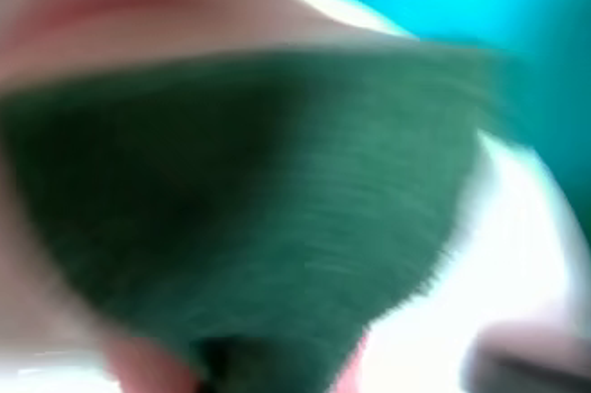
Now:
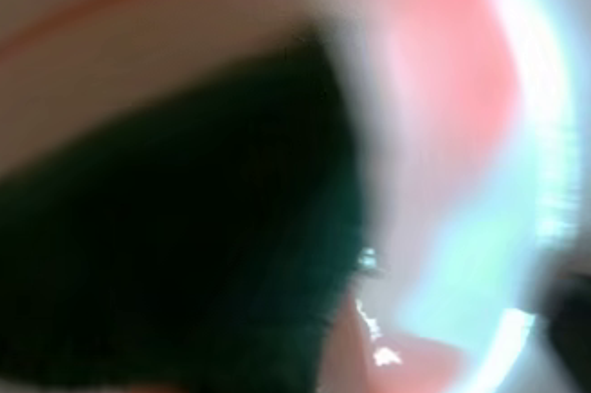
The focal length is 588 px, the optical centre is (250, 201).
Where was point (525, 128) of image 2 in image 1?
[464, 236]
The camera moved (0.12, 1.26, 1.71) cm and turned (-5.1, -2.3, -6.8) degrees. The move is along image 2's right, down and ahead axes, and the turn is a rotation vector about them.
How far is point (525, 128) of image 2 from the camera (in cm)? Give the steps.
Match in image 1: (464, 236)
Lens distortion: small
Without the rotation = (464, 236) rotated by (5.1, 2.3, 6.8) degrees = (488, 211)
Shift in y = 211 - 128 = 83 px
Pixels from centre = 211 - 201 = 10 px
Depth = (focal length × move down - pixels from centre × move ahead) / shift = (588 × 1.26 - 10 × 1.71) / 83 = (740.88 - 17.1) / 83 = 723.78 / 83 = 8.7 cm
